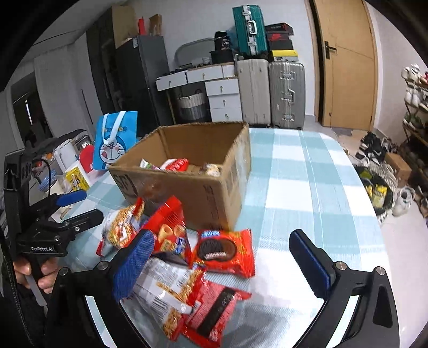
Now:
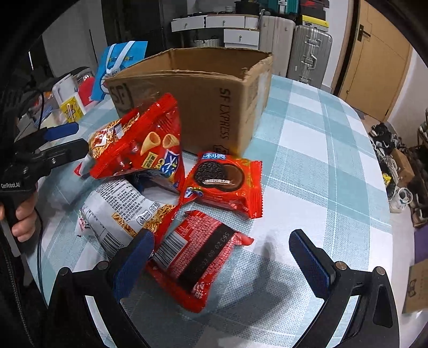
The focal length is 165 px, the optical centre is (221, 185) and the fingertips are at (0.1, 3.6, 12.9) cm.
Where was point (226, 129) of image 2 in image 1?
[215, 213]
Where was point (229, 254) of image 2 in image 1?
[233, 307]
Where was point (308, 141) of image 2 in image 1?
[293, 195]
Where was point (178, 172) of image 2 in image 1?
[186, 250]
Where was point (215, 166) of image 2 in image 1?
[212, 242]
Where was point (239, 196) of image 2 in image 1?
[234, 264]
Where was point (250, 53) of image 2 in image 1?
[227, 126]
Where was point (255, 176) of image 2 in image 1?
[246, 244]
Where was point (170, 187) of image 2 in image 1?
[181, 262]
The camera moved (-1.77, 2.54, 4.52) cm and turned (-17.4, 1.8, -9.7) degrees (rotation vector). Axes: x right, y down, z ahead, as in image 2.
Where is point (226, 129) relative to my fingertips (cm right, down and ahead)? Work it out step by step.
In image 1: (215, 213)
Lens distortion: too large to triangulate
Depth by eye ≈ 15.3 cm
Right of the camera ≈ 0.4 cm
Down from the camera ≈ -5.5 cm
From the fingertips = (right, down, depth) - fingertips = (0.4, -5.5, 15.3) - (0.1, 3.6, 12.9) = (0.3, -9.1, 2.4) cm
If I closed now, would that point be between the fingertips? no
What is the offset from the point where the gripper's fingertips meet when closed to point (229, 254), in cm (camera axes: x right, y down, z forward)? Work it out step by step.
In image 1: (233, 307)
Lens distortion: too large to triangulate
Depth by eye ≈ 12.5 cm
Right of the camera ≈ 0.6 cm
Down from the camera ≈ 5.6 cm
From the fingertips = (right, down, depth) - fingertips = (0.6, 5.6, 12.5) - (0.1, 3.6, 12.9) = (0.5, 2.0, -0.4) cm
If I closed now, would that point be between the fingertips? maybe
